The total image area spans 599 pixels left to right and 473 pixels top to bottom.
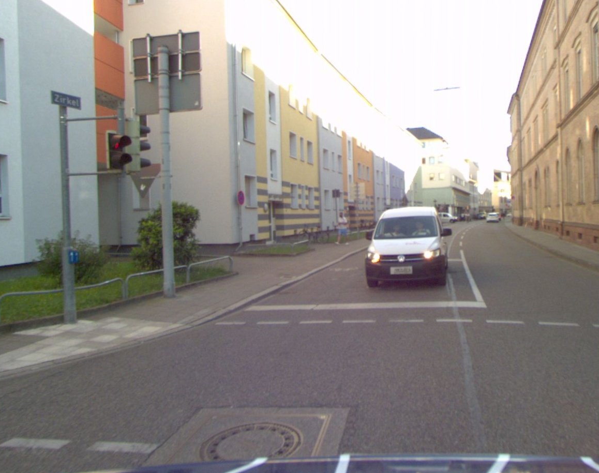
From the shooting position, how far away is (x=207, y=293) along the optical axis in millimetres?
11091

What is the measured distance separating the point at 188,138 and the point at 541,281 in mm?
13714

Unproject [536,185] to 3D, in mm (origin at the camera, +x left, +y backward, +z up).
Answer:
(-19455, -36408, 4153)

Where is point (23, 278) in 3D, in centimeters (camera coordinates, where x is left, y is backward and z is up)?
(684, -1268, -103)

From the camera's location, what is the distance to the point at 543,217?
33.3 m

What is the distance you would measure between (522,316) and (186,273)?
23.5 feet

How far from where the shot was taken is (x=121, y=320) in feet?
28.0

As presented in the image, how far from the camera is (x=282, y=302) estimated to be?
409 inches

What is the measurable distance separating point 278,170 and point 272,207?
6.08ft

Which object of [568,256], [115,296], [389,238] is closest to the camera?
[115,296]

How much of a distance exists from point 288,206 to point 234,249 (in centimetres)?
633

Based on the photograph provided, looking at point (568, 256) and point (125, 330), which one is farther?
point (568, 256)

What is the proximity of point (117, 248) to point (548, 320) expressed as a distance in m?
17.3

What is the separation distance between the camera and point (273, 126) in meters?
22.7

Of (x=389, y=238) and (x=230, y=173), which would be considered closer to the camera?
(x=389, y=238)

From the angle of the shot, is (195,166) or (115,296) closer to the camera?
(115,296)

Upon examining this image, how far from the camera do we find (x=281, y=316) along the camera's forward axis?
28.4ft

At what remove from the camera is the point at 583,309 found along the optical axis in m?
7.89

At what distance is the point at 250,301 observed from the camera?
1015 cm

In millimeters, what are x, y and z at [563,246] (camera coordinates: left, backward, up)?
(-11839, -19869, -454)

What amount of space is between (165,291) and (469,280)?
703cm

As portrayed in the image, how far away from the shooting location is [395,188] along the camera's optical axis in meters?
53.7

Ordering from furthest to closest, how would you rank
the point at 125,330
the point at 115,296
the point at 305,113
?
the point at 305,113 > the point at 115,296 > the point at 125,330
